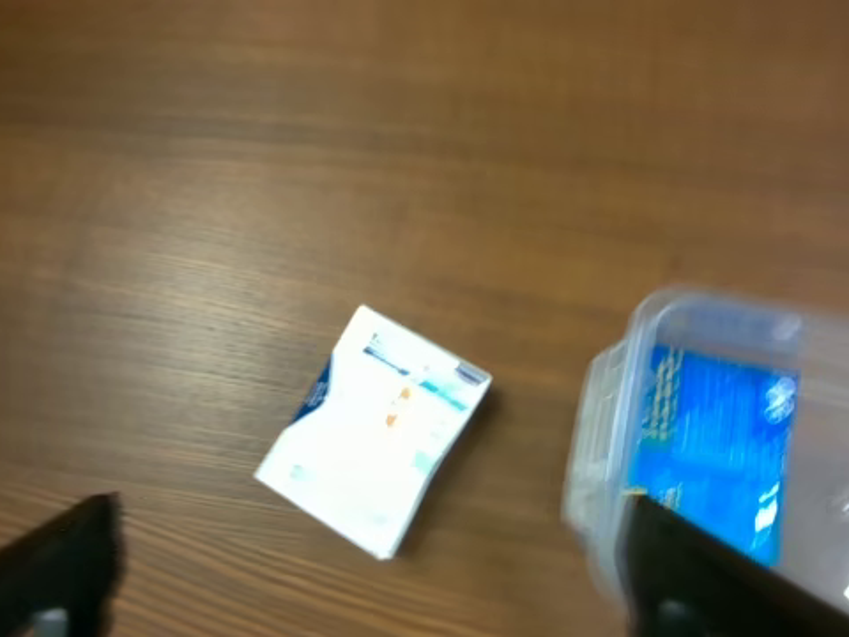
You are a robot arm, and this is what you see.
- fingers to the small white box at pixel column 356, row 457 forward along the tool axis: 16.3 cm.
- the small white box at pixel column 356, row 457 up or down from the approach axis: Down.
